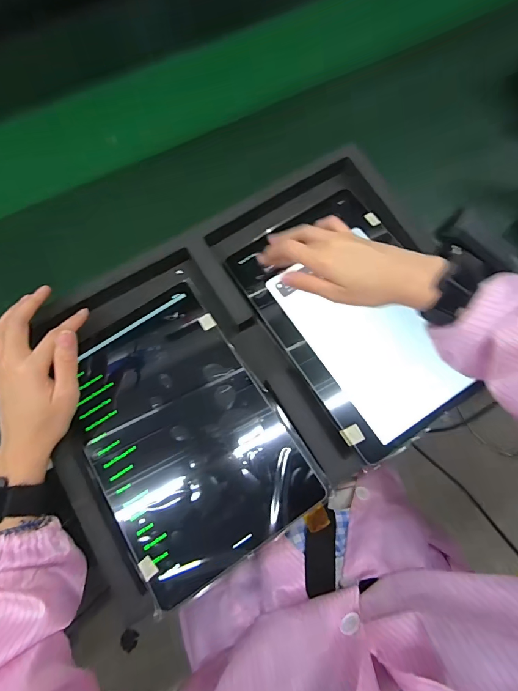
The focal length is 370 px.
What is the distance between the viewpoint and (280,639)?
29.1 cm

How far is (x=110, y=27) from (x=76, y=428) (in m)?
1.005

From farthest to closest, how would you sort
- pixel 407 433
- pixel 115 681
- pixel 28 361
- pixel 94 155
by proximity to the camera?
1. pixel 115 681
2. pixel 94 155
3. pixel 407 433
4. pixel 28 361

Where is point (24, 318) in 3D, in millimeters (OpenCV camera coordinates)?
(-206, -23, 325)

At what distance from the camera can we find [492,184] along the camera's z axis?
493 millimetres

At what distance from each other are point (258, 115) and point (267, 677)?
61.7 cm

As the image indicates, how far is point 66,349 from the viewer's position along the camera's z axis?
1.016 feet

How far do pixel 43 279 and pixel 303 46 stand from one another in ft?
1.433

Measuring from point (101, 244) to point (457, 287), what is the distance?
42.8cm

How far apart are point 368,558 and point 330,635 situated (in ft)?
0.393

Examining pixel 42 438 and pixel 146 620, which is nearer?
pixel 42 438

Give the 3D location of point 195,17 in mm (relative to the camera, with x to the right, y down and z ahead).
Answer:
(-162, -838, 948)

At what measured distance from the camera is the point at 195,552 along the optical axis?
12.49 inches

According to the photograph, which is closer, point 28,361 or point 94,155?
point 28,361

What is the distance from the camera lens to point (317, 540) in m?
0.401

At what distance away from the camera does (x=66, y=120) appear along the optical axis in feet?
1.476

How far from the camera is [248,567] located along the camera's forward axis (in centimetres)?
44.7

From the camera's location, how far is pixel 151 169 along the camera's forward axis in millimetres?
519

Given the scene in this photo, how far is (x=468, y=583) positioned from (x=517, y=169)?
1.610 feet

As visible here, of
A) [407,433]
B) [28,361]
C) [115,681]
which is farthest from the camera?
[115,681]

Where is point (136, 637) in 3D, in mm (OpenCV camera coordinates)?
(-340, 810, 1030)

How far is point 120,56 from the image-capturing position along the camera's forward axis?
3.022 feet
